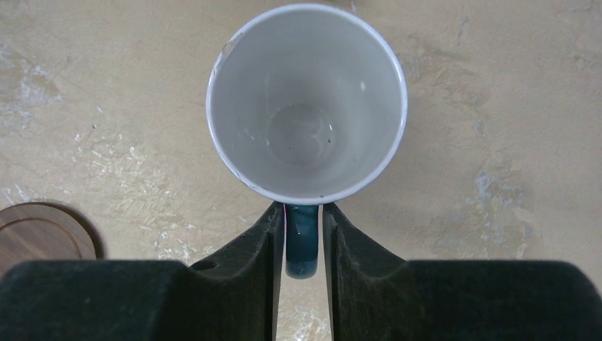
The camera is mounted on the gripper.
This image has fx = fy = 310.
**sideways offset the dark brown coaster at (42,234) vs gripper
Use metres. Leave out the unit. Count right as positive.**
-0.18

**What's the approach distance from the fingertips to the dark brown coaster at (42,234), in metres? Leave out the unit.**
0.02

